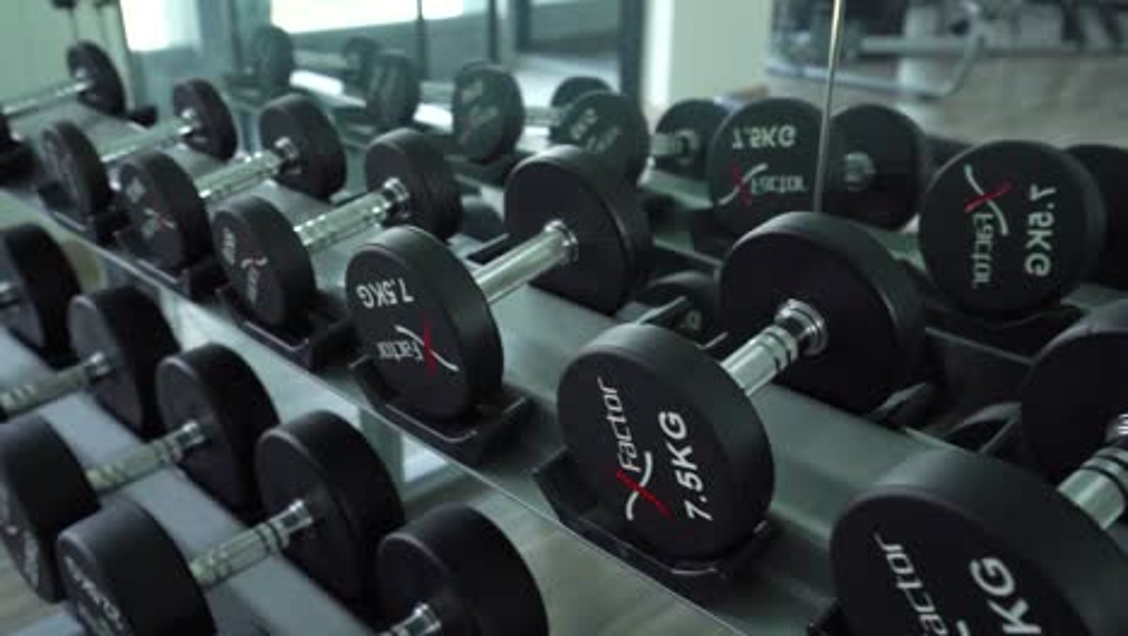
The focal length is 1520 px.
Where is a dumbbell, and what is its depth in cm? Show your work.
Position in the image: (707, 410)
Edge pixels: (601, 497), (890, 256)
Apparent size = √((890 − 601)² + (497 − 256)²) = 376 px
Real size ≈ 23.1 cm
Depth = focal length × real size / apparent size = 1520 × 23.1 / 376 = 93.4 cm
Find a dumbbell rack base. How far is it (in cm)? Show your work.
Position in the image: (635, 552)
Edge pixels: (538, 485), (736, 579)
Apparent size = √((736 − 538)² + (579 − 485)²) = 219 px
Real size ≈ 13.8 cm
Depth = focal length × real size / apparent size = 1520 × 13.8 / 219 = 95.8 cm
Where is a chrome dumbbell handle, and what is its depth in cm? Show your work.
Position in the image: (353, 218)
Edge pixels: (302, 242), (408, 193)
Apparent size = √((408 − 302)² + (242 − 193)²) = 117 px
Real size ≈ 9.9 cm
Depth = focal length × real size / apparent size = 1520 × 9.9 / 117 = 128.6 cm
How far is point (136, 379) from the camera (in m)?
1.431
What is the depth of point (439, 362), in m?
1.042
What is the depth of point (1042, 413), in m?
0.959
